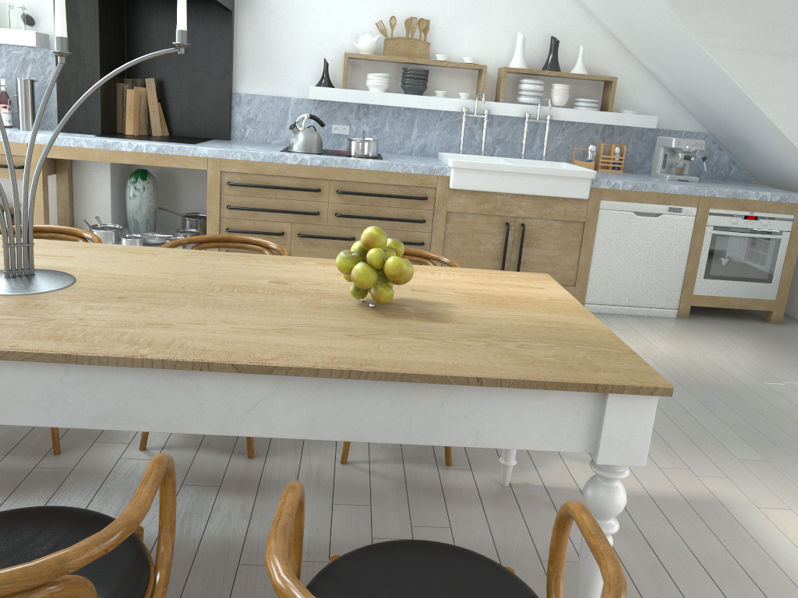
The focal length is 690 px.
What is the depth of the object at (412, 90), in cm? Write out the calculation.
Endpoints: (401, 87), (426, 87)
Physical size ≈ 19.8 cm
Apparent size = 426 − 401 = 25 px
Distance = focal length × physical size / apparent size = 690 × 19.8 / 25 = 546.5 cm
